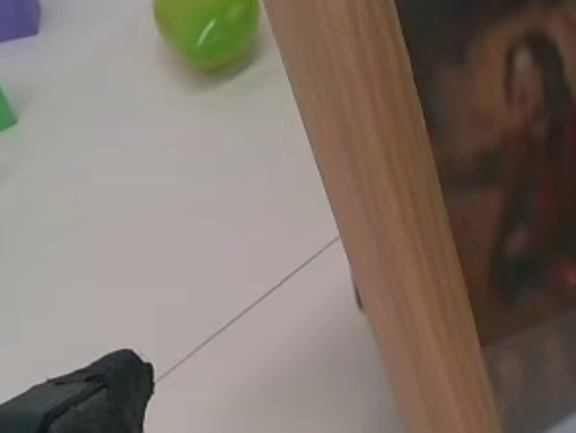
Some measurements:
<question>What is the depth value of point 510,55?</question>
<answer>6.6 inches</answer>
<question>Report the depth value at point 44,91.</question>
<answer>20.7 inches</answer>
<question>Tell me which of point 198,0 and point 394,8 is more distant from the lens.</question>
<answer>point 198,0</answer>
